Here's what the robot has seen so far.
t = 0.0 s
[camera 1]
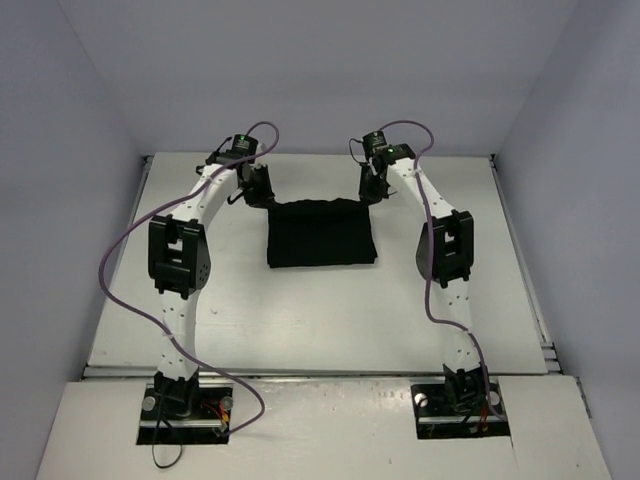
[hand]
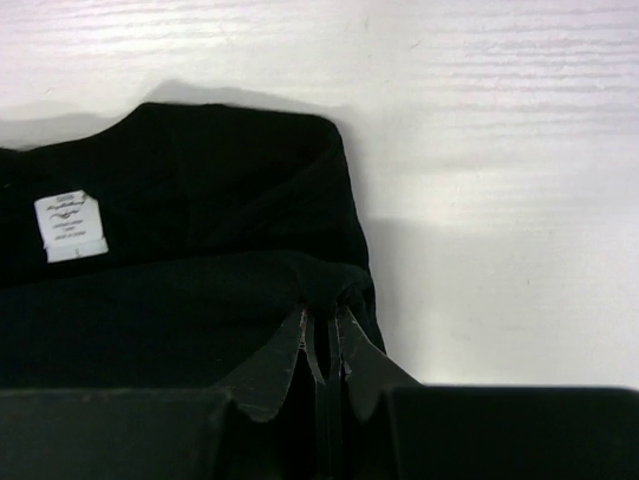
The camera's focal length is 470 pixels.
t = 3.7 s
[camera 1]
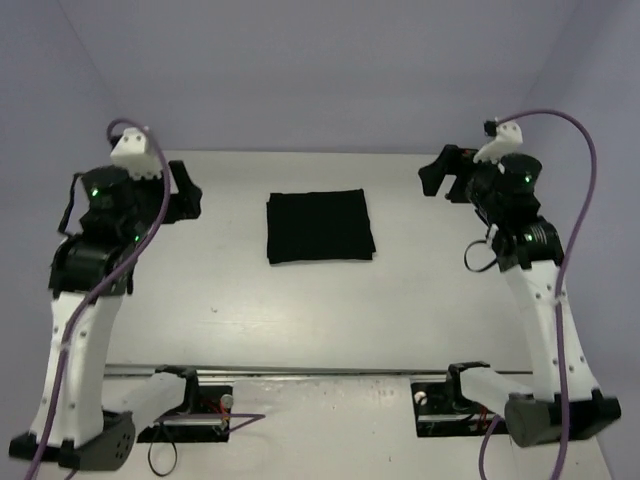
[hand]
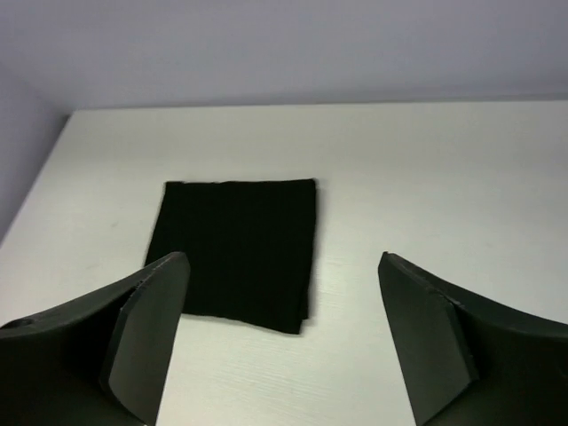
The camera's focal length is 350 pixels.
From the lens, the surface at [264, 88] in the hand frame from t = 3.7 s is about sixty-six centimetres away.
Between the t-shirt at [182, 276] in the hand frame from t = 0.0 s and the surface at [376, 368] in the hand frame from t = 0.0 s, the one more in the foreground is the surface at [376, 368] in the hand frame from t = 0.0 s.
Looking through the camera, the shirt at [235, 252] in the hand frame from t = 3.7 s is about fifty-six centimetres away.
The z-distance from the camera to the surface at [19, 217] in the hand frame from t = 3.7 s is seventy-six centimetres.
